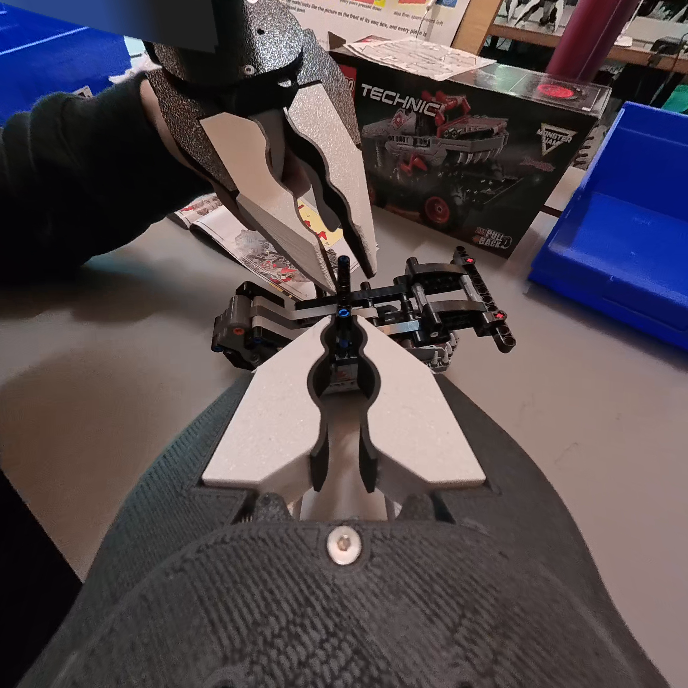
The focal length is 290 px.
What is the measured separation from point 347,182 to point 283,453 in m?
0.133

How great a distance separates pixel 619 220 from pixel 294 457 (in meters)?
0.550

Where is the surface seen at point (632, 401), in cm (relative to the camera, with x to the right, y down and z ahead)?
(24.8, 4.9, 24.8)

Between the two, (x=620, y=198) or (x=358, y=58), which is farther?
(x=620, y=198)

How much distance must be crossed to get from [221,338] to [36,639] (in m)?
0.256

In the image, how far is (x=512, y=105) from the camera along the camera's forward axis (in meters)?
0.251

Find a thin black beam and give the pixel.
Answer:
(342, 275)

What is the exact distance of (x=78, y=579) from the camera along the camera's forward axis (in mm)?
199

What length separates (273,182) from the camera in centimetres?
14.0

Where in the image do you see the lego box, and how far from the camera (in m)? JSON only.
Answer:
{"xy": [465, 148], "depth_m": 0.290}

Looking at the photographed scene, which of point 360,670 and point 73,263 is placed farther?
point 73,263

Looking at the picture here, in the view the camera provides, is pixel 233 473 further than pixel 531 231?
No

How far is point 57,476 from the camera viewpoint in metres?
0.194

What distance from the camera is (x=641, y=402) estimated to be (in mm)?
248

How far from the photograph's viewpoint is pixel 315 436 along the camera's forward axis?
2.89 inches

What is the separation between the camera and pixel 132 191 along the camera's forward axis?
0.215 meters

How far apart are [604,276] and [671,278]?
16.2 cm

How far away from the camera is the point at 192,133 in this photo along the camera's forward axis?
0.450ft

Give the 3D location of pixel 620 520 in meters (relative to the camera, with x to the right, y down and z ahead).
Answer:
(0.189, 0.120, 0.197)
